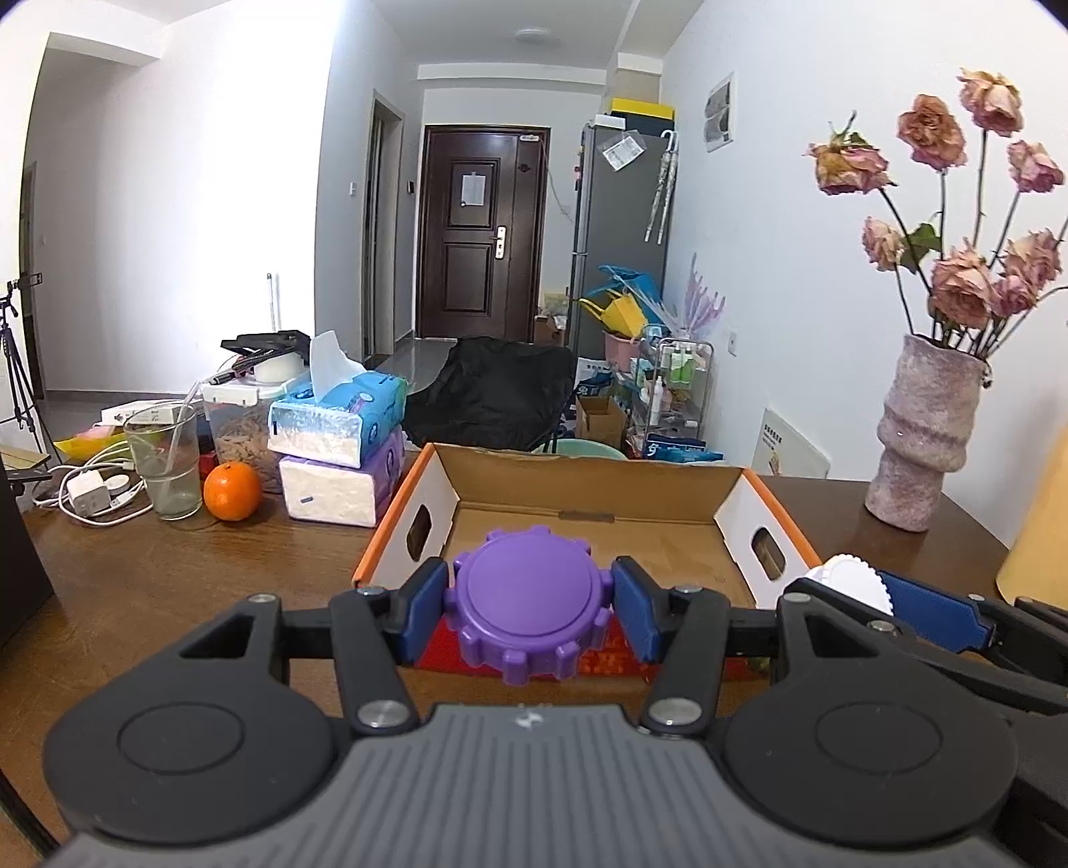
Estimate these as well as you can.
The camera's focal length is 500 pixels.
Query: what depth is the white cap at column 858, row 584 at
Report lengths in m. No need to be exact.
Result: 0.14m
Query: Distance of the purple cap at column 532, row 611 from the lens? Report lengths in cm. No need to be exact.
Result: 13cm
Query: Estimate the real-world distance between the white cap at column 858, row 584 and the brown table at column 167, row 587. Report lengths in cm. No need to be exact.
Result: 47cm
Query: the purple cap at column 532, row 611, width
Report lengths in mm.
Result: 46mm
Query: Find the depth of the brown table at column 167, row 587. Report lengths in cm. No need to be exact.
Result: 33cm
